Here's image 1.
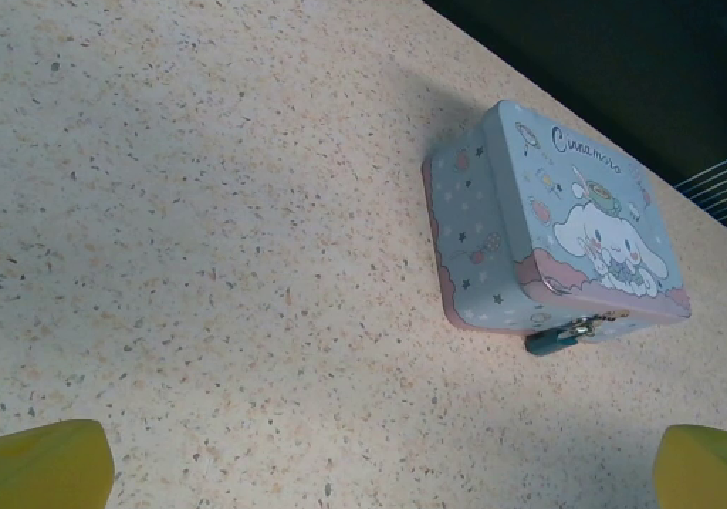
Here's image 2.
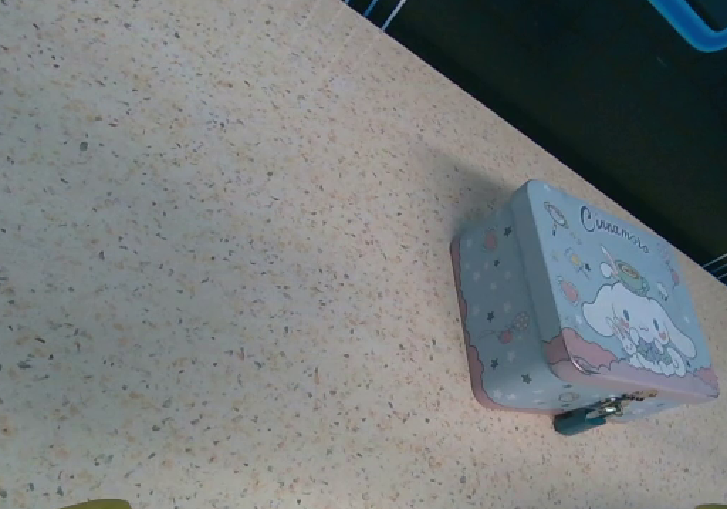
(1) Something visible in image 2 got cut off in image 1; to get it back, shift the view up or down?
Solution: Up
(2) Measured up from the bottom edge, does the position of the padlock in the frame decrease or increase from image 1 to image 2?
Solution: Decrease
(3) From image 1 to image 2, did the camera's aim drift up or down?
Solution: Up
